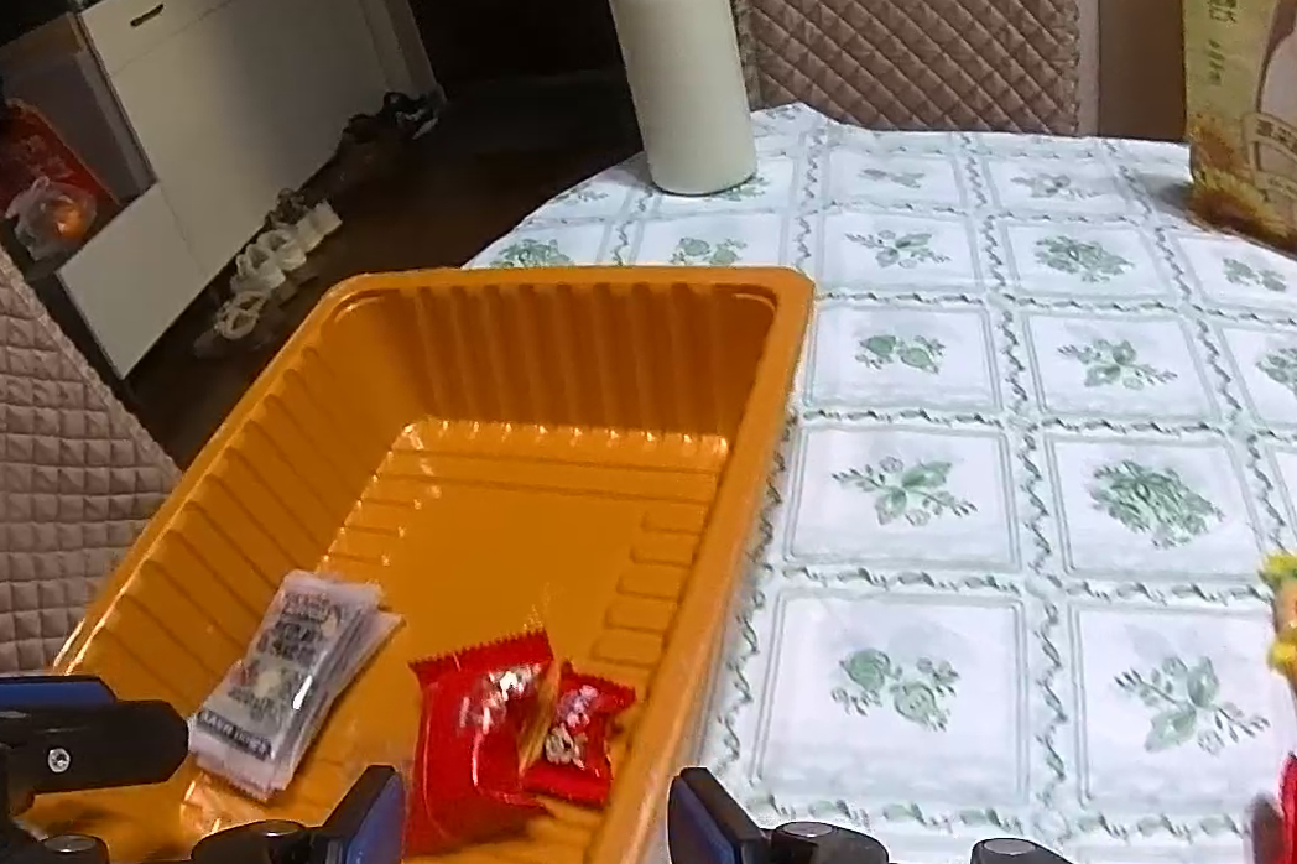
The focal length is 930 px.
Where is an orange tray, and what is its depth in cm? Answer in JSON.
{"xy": [514, 451], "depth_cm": 39.1}
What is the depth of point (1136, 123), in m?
0.881
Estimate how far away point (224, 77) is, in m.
2.099
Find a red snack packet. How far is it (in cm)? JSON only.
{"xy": [576, 769], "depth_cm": 26.9}
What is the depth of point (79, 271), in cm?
179.5
